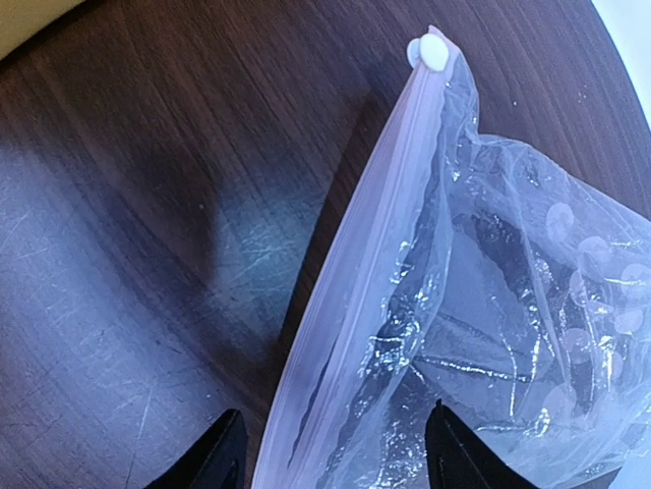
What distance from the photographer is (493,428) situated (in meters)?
0.174

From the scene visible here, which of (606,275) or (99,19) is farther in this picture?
(606,275)

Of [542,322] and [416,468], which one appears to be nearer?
[416,468]

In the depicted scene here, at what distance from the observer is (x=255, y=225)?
134 millimetres

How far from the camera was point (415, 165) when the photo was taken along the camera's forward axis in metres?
0.114

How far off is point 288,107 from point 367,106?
3.7cm

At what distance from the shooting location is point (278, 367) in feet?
0.453

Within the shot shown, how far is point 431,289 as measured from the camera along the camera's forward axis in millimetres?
159

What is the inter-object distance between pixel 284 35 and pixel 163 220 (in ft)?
0.316

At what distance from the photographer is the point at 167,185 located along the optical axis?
4.84 inches

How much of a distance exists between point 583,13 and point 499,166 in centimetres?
23.8

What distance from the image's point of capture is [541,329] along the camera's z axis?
185 mm

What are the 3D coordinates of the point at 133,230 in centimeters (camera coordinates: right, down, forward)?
(-7.6, -0.5, 11.9)

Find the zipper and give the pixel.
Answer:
(374,239)

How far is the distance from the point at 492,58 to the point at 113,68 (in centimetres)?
20.4

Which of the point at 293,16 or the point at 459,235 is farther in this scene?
the point at 459,235

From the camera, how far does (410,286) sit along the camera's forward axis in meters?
0.155

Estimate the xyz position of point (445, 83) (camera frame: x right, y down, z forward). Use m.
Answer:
(0.045, -0.063, 0.121)
